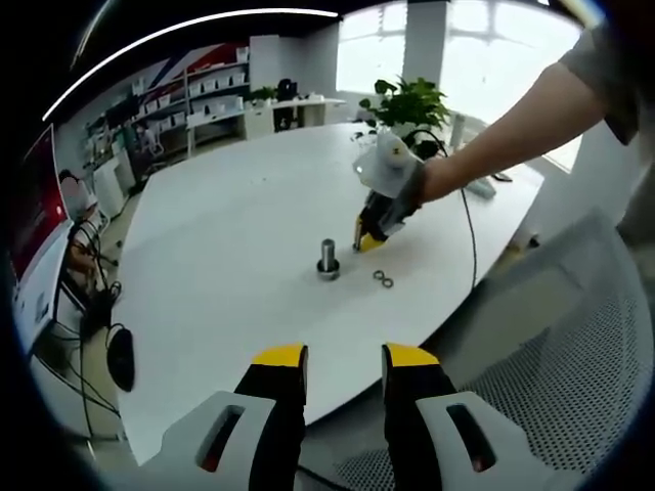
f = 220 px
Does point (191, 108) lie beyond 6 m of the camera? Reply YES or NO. NO.
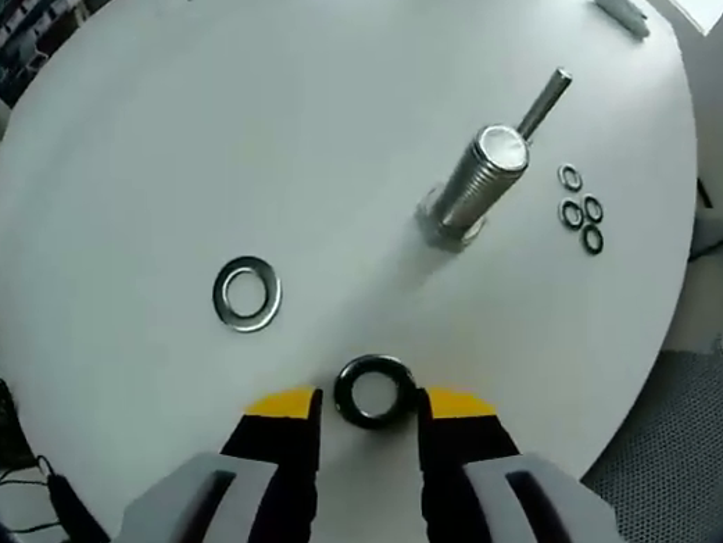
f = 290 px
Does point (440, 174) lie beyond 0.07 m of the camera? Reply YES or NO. YES.
